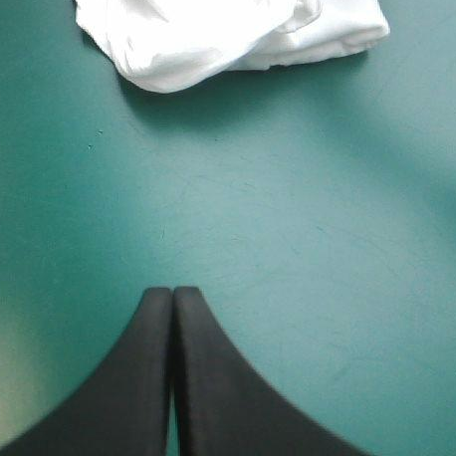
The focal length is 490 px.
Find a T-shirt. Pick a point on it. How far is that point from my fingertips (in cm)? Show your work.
Where the fingertips would meet: pixel (177, 321), depth ≈ 12.0 cm
T-shirt: pixel (225, 22), depth ≈ 37.2 cm
Ahead = object depth - fingertip depth = 37.2 - 12.0 = 25.2 cm
Right of the fingertips ≈ 3.9 cm
Down from the fingertips ≈ -16.0 cm
Straight-line distance = sqrt(ahead^2 + right^2 + down^2) = sqrt(25.2^2 + 3.9^2 + (-16.0)^2) = 30.1 cm
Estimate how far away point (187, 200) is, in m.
0.360
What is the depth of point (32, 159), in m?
0.371
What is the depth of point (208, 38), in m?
0.362
